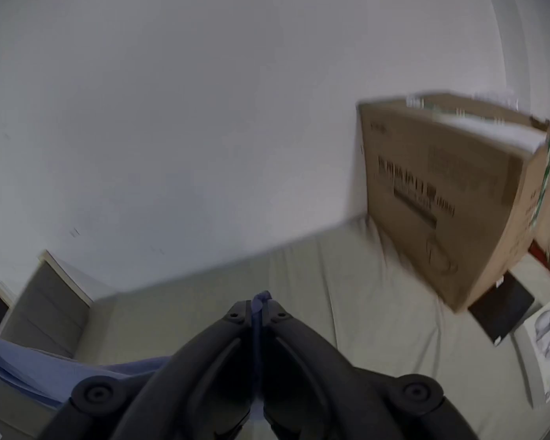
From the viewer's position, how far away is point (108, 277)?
875 mm

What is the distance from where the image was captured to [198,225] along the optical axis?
0.84m

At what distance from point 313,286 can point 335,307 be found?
0.11 m

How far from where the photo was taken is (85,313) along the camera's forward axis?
0.82m

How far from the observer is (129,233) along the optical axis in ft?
2.56

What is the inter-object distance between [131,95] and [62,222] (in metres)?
0.64

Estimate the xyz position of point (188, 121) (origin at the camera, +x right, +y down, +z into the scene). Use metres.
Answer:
(-0.269, -0.311, 0.626)

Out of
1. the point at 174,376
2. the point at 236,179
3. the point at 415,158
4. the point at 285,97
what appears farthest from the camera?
the point at 236,179

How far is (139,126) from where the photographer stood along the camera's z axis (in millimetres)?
588

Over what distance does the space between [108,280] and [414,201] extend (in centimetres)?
134.3

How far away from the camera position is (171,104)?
1.904 feet

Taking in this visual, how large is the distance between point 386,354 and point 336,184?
0.65m

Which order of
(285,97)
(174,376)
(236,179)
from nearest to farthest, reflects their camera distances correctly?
(174,376)
(285,97)
(236,179)

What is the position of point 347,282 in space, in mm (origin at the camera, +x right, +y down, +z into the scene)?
(236, 203, 687)

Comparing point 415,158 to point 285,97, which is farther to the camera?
point 285,97

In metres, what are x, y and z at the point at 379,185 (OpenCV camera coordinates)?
(0.407, -0.130, 0.808)

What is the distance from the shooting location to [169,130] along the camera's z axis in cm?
62.4

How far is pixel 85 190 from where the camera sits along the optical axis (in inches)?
25.05

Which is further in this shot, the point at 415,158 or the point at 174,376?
the point at 415,158

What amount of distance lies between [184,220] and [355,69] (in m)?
0.85

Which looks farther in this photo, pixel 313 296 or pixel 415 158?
pixel 313 296

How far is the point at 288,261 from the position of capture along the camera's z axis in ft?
2.73

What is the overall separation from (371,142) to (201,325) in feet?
2.90
